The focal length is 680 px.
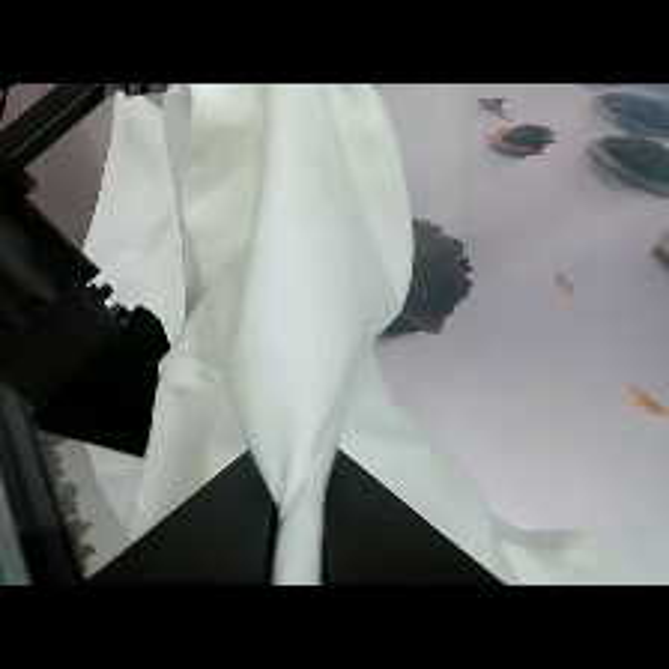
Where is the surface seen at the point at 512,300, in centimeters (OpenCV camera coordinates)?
(16.0, -5.1, 49.3)

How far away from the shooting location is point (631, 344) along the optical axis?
1.487 feet

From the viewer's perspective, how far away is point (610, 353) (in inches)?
17.79

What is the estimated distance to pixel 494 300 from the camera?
496mm

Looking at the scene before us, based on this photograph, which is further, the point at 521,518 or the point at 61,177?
the point at 61,177

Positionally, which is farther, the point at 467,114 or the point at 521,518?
the point at 467,114

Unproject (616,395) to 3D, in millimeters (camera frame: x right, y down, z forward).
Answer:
(206, 16, 434)

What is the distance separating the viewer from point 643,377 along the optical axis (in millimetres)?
438

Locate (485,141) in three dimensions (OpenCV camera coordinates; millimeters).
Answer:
(172, -202, 605)

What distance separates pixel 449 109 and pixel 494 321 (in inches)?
10.32

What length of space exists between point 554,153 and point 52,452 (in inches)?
18.44

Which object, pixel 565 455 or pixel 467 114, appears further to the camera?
pixel 467 114

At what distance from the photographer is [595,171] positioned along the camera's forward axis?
55.6 centimetres

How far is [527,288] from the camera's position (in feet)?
1.63

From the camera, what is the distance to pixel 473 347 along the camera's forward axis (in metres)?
0.47

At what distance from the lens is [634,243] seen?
50.3 cm

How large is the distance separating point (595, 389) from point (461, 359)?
3.40 inches

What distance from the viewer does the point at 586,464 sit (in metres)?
0.41

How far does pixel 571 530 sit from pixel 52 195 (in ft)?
1.79

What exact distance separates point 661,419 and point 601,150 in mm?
261

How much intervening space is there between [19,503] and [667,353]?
17.12 inches
